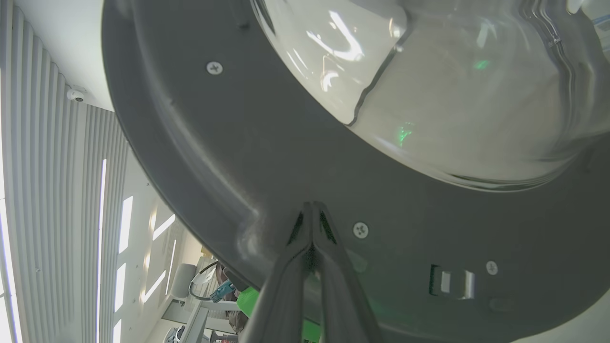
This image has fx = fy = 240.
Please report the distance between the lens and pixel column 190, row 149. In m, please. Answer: 0.118
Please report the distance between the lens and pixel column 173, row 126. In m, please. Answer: 0.119
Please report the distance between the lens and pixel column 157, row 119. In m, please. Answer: 0.120
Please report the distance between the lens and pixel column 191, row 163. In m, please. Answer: 0.119
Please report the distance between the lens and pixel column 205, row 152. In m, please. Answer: 0.119
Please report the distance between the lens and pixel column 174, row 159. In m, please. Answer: 0.118
